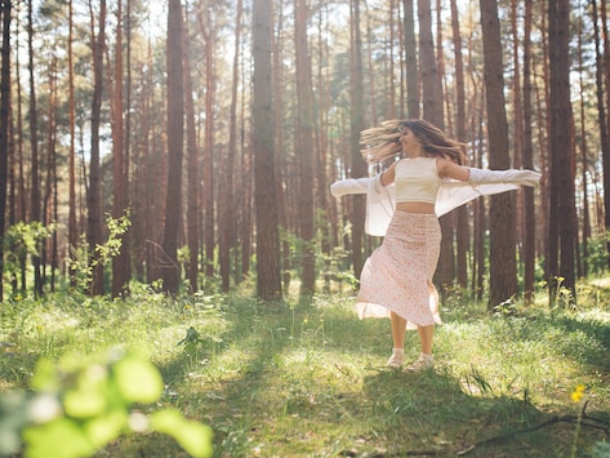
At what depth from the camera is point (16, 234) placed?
48.3 feet

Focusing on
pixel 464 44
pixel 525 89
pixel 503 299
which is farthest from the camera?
pixel 464 44

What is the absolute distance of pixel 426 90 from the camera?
1359cm

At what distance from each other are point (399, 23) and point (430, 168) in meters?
22.3

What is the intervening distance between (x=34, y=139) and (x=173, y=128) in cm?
1277

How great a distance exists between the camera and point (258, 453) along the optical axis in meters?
3.86

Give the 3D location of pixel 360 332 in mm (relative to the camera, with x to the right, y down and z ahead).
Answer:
(771, 1428, 8525)

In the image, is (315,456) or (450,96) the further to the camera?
(450,96)

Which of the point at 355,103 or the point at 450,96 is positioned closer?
the point at 355,103

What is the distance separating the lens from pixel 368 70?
34823mm

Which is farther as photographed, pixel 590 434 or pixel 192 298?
pixel 192 298

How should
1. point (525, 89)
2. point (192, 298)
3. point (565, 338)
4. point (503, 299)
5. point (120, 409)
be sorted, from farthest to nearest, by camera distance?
point (525, 89), point (192, 298), point (503, 299), point (565, 338), point (120, 409)

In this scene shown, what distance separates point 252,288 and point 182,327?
1371 cm

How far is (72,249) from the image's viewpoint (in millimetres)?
12493

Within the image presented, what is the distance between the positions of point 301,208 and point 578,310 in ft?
38.3

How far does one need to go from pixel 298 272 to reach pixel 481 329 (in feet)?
79.0

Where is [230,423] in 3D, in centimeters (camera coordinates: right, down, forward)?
(-51, 134, 429)

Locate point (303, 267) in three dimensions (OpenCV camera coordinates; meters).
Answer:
(-0.03, 1.05, 16.73)

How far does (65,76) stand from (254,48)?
19.5m

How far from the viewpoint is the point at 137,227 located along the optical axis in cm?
3052

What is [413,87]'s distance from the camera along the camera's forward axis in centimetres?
1368

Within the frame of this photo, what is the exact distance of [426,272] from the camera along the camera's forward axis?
6.25 metres

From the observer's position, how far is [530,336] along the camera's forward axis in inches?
291
